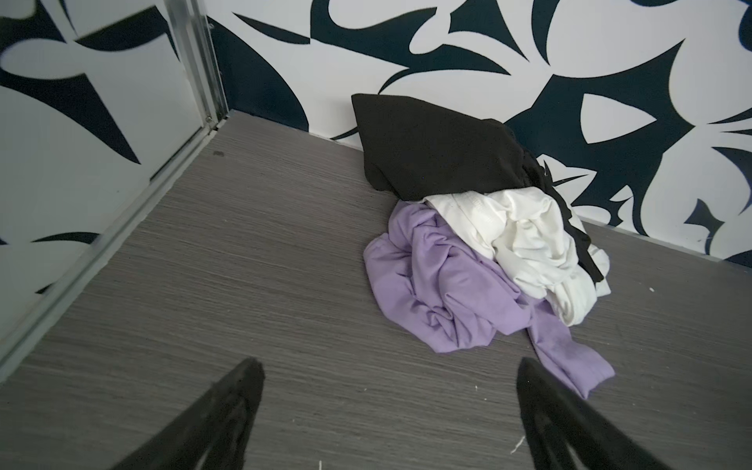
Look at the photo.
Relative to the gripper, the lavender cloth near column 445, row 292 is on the right.
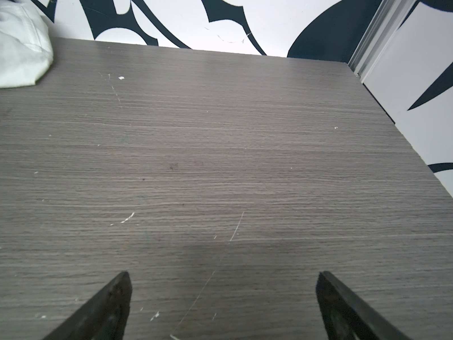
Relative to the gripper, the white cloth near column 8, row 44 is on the left.
